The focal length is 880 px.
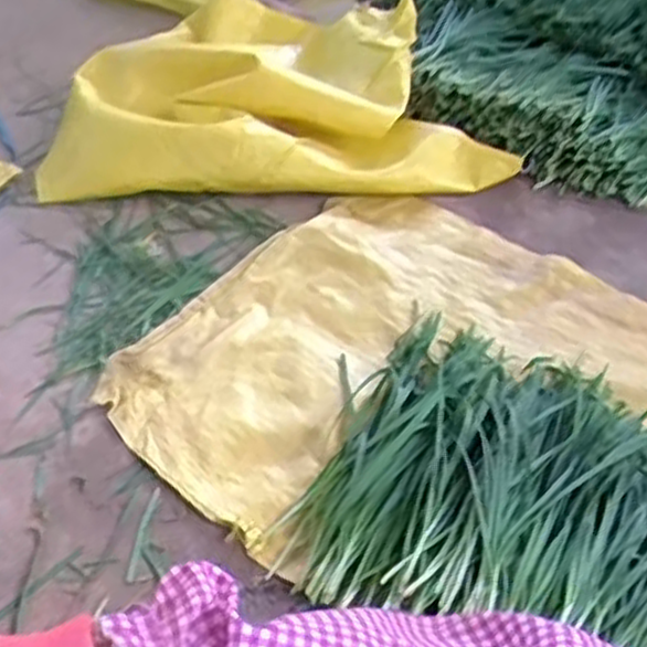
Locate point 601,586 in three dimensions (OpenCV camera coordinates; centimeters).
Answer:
(24.5, 23.2, 75.7)

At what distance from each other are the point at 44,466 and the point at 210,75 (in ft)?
1.97

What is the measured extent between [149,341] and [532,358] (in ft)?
1.47

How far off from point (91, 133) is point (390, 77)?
427 millimetres

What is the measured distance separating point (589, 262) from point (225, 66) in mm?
558

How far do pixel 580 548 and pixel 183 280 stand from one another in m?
0.59

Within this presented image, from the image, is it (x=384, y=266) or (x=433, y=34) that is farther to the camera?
(x=433, y=34)

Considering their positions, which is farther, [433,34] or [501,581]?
[433,34]

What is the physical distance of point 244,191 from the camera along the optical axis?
3.993 feet

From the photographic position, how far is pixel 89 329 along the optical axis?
1.05 meters

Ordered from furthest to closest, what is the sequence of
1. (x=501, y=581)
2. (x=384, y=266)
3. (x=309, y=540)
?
(x=384, y=266)
(x=309, y=540)
(x=501, y=581)

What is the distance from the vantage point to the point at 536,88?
49.57 inches

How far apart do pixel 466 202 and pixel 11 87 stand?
782 mm

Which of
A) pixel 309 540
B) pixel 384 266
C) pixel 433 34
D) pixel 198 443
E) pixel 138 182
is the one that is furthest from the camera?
pixel 433 34

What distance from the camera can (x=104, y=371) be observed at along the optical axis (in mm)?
998

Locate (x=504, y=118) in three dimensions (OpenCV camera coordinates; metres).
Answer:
(0.261, -0.295, 1.294)

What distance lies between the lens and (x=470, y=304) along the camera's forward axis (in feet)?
3.65

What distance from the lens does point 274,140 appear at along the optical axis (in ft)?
3.98

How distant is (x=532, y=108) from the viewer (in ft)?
4.15

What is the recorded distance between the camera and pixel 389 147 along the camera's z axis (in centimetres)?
124.9

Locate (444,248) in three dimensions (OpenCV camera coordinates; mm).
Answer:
(161, -98, 1176)

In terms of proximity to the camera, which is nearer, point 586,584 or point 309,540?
point 586,584

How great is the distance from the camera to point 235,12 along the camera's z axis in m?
1.54
